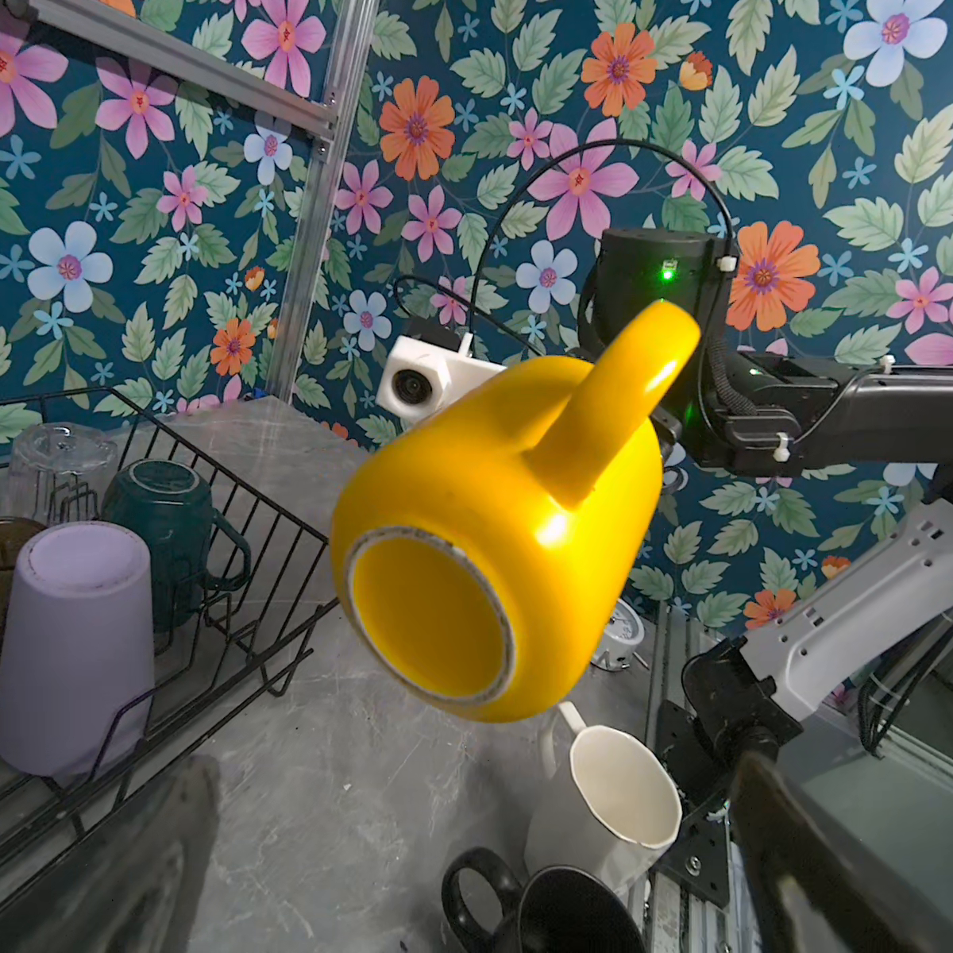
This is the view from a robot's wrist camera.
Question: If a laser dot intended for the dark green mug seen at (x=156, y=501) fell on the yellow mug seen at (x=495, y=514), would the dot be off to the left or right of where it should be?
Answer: Right

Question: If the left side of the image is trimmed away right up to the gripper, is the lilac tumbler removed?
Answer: Yes

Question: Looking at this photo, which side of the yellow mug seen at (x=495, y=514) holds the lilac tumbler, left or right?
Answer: Left

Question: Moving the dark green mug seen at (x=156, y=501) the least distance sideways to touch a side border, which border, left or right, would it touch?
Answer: Left

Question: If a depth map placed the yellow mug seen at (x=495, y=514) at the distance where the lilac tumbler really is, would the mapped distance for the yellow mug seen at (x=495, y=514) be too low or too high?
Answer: Too high

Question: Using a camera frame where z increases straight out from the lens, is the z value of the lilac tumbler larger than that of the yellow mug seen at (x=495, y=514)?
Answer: Yes

